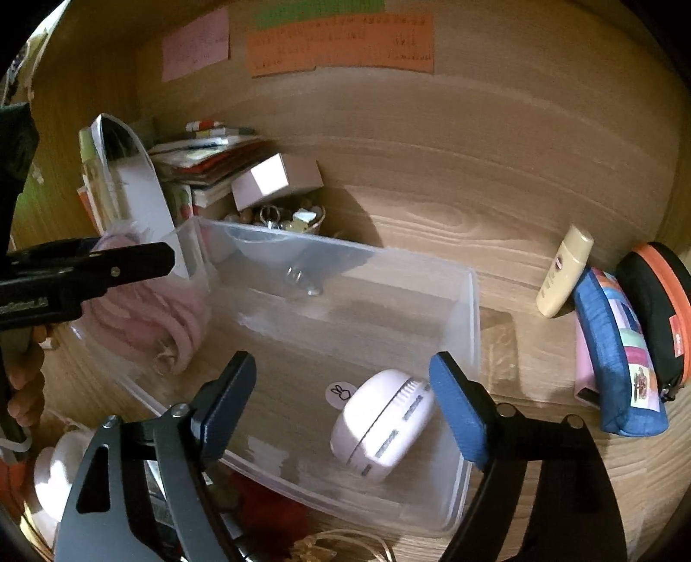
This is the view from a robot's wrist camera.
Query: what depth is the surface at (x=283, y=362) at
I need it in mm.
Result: 201 mm
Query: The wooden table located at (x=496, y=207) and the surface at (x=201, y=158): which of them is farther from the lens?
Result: the wooden table located at (x=496, y=207)
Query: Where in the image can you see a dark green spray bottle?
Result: no dark green spray bottle in this image
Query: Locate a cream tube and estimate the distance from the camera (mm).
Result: (x=564, y=269), 193 mm
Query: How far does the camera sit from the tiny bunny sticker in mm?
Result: 180 mm
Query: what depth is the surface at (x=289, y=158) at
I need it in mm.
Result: 232 mm
